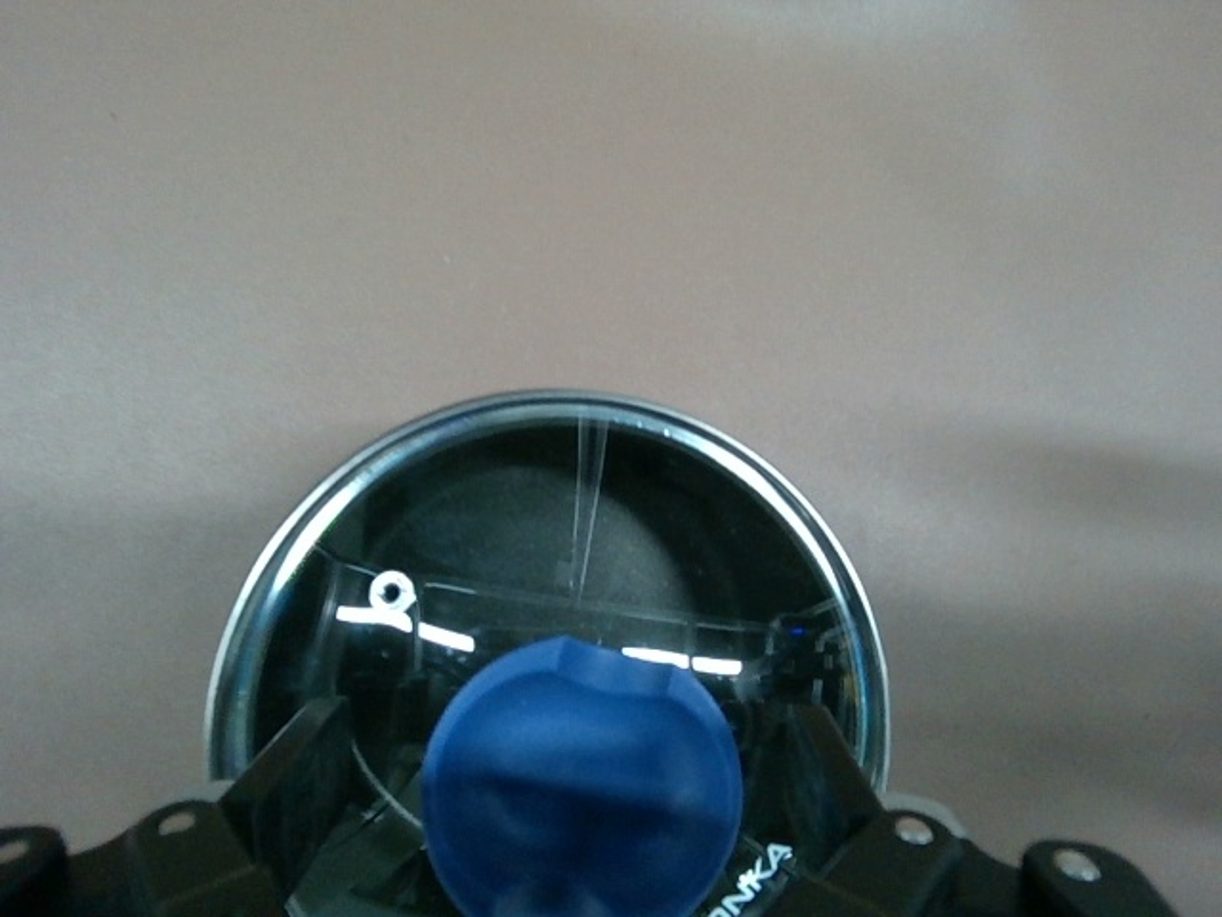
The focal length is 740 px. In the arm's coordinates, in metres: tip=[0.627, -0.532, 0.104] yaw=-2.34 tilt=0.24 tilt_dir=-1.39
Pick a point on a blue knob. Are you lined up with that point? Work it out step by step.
Blue knob: at (579, 784)
Spot straight below the gripper: (570, 746)
Error right in the image ≈ -0.001 m
Error up in the image ≈ 0.001 m
Image right, in the arm's axes = (cos(yaw), sin(yaw)) = (cos(-2.34), sin(-2.34)) = (-0.696, -0.718)
Image up, in the arm's axes = (-sin(yaw), cos(yaw)) = (0.718, -0.696)
Move = error right × image right + error up × image up = -0.001 × (-0.696, -0.718) + 0.001 × (0.718, -0.696) = (0.001, 0.000) m
New position = tip + move = (0.627, -0.532) + (0.001, 0.000) = (0.628, -0.532) m
Distance to move = √(0.001² + 0.000²) = 0.001 m
Lined up (within 0.02 m)? 0.001 < 0.02, so yes
